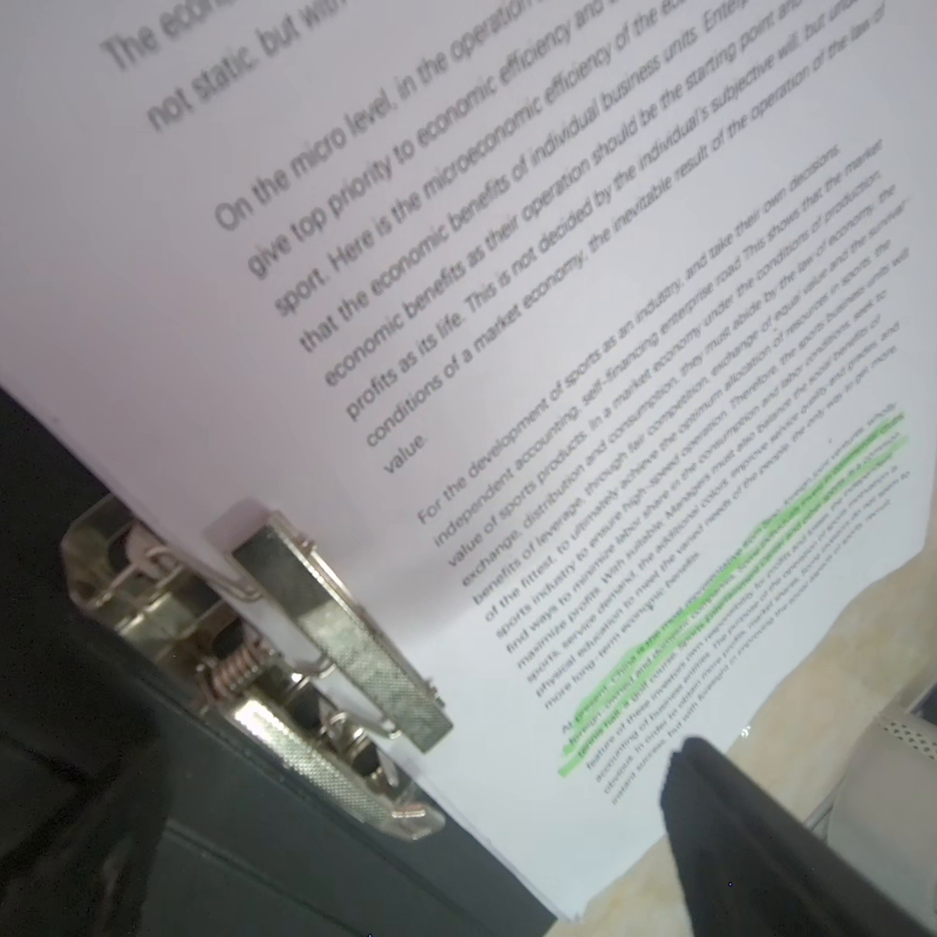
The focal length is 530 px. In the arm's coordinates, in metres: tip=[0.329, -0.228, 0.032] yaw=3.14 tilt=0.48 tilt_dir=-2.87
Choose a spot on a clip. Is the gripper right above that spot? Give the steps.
Clip: pixel (335, 641)
Going straight down, the gripper lands at: (371, 696)
Gap right in the picture ≈ -0.007 m
Gap up in the picture ≈ 0.016 m
Picture right, in the arm's axes = (cos(yaw), sin(yaw)) = (cos(3.14), sin(3.14)) = (-1.000, 0.002)
Picture up, in the arm's axes = (-sin(yaw), cos(yaw)) = (-0.002, -1.000)
Move = gap right * picture right + gap up * picture up = -0.007 * (-1.000, 0.002) + 0.016 * (-0.002, -1.000) = (0.007, -0.016) m
New position = tip + move = (0.329, -0.228) + (0.007, -0.016) = (0.336, -0.244) m
Distance to move = sqrt(0.007^2 + (-0.016)^2) = 0.017 m
Lined up (within 0.02 m)? 0.017 < 0.02, so yes
